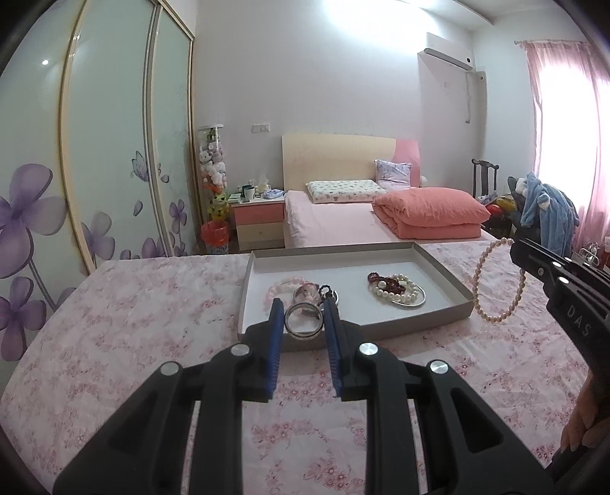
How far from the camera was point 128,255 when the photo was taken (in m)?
1.029

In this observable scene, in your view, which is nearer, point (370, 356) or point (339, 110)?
point (370, 356)

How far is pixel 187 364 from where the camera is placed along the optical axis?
22.8 centimetres

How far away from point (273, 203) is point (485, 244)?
173.5 centimetres

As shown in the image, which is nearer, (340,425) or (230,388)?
(230,388)

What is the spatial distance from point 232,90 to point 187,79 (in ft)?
1.629

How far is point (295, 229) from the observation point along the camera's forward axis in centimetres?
149.6

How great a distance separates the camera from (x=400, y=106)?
2080mm

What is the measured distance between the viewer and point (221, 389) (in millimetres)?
56

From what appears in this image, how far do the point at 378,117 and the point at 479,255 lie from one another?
2.208 meters

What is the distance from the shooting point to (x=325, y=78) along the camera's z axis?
189.2cm

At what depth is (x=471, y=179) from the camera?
99.33 inches

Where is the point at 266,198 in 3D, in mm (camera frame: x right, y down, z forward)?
(-342, -449, 2065)

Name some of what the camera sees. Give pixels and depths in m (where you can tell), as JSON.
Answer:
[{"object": "pink floral bedspread", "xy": [133, 323], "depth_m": 0.277}, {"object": "coral folded quilt", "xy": [431, 217], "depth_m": 1.202}, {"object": "nightstand", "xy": [259, 222], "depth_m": 2.083}, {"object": "grey tray", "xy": [394, 328], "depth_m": 0.258}, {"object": "pink bead bracelet", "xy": [284, 289]}, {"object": "silver bangle", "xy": [303, 323]}]

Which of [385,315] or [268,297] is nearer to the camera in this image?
[385,315]

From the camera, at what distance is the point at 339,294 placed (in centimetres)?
35.9

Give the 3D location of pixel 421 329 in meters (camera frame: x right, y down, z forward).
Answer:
(0.157, 0.108, 0.271)

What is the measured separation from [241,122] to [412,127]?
1855 millimetres
